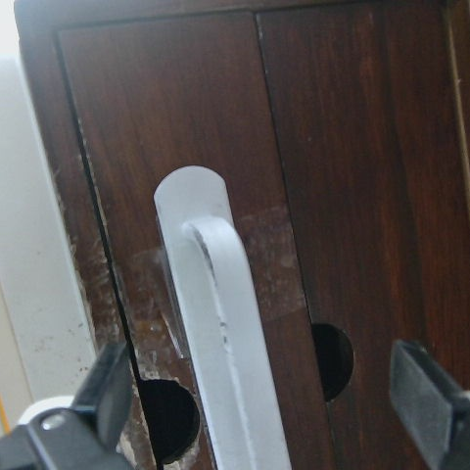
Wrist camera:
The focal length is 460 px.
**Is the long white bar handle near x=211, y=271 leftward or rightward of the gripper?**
For the long white bar handle near x=211, y=271, it's left.

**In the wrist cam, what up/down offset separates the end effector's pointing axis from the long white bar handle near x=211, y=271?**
Looks like 2.5 centimetres up.

